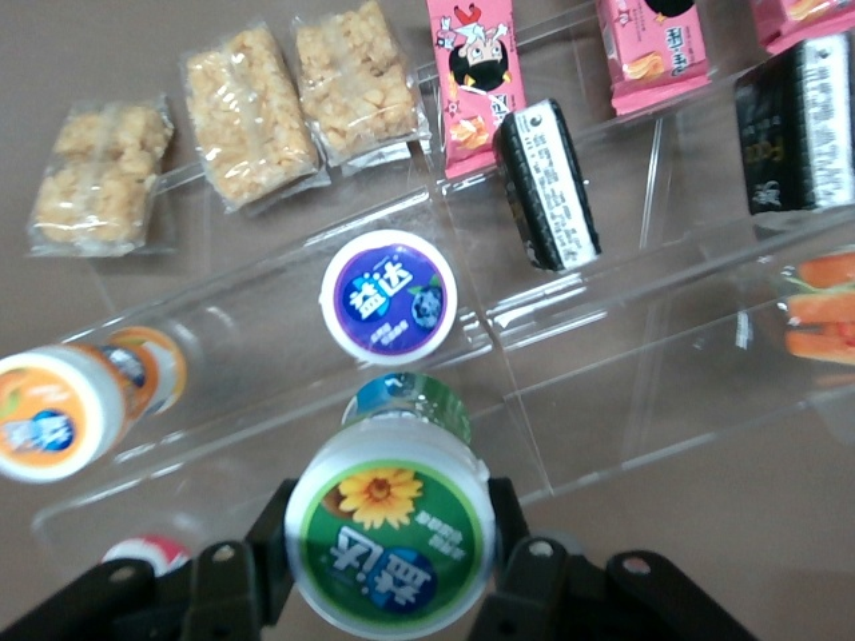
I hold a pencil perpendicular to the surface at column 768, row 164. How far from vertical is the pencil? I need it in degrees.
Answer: Approx. 90°.
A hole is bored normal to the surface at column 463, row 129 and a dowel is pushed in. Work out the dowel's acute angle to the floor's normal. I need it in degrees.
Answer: Approx. 11°.
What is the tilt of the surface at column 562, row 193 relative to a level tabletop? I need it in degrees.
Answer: Approx. 4°.
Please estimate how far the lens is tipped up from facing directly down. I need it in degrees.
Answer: Approx. 6°.
